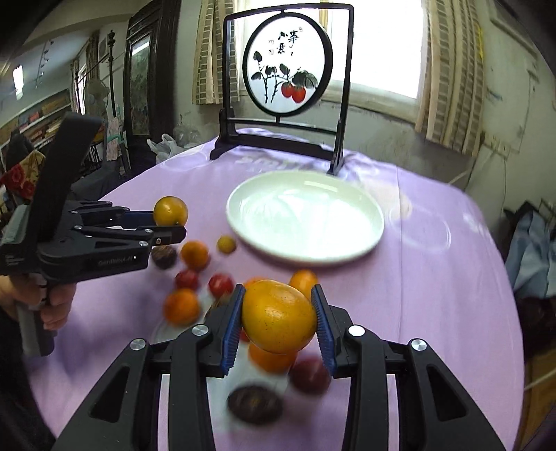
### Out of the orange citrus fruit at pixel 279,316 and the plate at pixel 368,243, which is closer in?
The orange citrus fruit

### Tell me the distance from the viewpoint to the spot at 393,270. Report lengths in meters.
0.276 meters

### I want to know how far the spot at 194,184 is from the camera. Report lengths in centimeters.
44.1 centimeters

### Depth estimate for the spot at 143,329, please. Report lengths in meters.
0.195 meters

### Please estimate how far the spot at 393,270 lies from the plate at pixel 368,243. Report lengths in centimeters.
5.9 centimeters

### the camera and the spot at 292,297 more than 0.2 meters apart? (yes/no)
No

